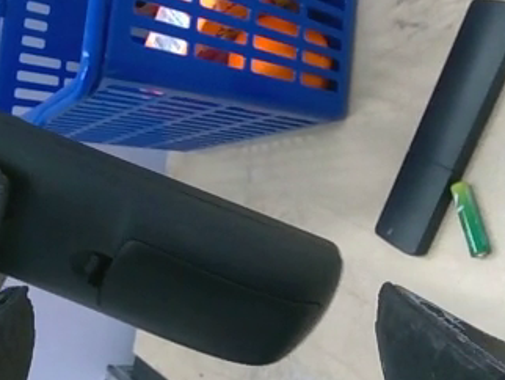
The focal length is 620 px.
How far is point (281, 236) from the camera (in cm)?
16.5
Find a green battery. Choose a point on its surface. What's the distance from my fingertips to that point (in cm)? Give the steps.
Where the fingertips would meet: pixel (202, 300), depth ≈ 14.9 cm
Green battery: pixel (466, 204), depth ≈ 34.1 cm
Forward = object depth − fingertip depth = 34.1 − 14.9 = 19.2 cm
Right of the fingertips ≈ 14.4 cm
Down from the fingertips ≈ -3.0 cm
Distance = √(forward² + right² + down²) = √(19.2² + 14.4² + (-3.0)²) = 24.2 cm
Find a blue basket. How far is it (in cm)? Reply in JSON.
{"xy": [204, 36], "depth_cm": 36.1}
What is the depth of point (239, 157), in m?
0.558
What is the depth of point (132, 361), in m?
0.740
